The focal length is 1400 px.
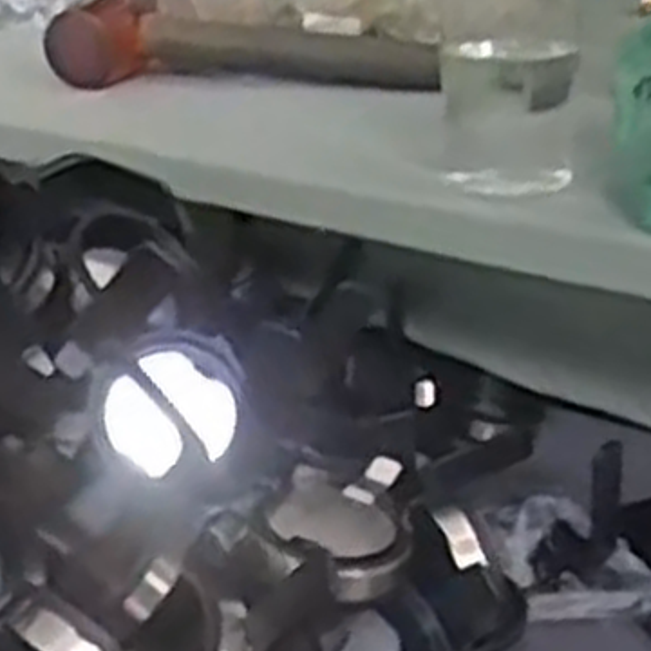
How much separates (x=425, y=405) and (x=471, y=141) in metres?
0.147

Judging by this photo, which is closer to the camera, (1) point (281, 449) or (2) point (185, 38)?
(1) point (281, 449)

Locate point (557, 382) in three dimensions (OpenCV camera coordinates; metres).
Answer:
(0.142, 0.035, 0.847)

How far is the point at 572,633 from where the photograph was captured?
2.174 ft

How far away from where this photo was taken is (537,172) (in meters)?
0.695

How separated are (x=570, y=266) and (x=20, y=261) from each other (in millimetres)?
252

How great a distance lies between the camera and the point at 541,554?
2.244 ft

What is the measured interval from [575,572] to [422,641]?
108 mm

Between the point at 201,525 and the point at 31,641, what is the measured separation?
12.8 centimetres

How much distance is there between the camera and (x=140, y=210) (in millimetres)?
640

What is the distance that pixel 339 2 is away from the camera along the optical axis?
0.914 m

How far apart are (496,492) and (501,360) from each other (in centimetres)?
12.7

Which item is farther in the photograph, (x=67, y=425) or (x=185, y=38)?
(x=185, y=38)

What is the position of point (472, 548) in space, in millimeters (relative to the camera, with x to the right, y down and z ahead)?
(65, 99, 614)

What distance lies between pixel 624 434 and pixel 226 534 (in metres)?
0.319

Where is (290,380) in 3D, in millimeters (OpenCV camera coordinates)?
(-17, 27, 695)

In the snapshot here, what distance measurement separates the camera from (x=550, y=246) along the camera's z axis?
662 mm

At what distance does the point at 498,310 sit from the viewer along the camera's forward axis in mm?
843

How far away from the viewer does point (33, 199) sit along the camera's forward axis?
25.14 inches

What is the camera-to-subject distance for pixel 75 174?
636mm
